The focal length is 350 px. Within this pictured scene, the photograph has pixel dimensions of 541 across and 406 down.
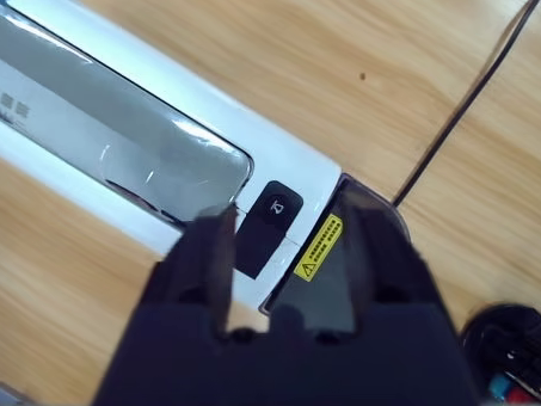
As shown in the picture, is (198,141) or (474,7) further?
(474,7)

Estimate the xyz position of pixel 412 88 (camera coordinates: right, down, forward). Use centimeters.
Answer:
(15.6, -12.5, 39.1)

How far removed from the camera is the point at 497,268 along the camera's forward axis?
38.4 centimetres

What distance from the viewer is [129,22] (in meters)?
0.401

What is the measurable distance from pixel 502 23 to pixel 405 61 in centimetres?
11.6

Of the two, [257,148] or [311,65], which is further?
[311,65]

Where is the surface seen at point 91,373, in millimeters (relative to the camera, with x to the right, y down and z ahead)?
(-201, 191, 396)

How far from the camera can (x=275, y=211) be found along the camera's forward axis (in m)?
0.171

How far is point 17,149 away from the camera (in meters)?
0.189

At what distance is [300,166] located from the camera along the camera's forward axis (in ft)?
0.592

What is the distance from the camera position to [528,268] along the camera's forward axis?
38.3 centimetres

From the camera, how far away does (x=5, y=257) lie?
0.401 m

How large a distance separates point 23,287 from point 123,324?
0.390 ft

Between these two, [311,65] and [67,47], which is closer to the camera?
[67,47]

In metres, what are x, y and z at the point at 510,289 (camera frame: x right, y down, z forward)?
(0.270, 0.097, 0.383)

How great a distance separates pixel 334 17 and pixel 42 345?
1.601 ft

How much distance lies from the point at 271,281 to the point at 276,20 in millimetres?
324

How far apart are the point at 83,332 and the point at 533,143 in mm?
544

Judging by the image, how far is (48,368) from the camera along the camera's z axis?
397mm

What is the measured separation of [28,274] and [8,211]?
0.236 ft

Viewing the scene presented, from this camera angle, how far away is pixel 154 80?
0.183m
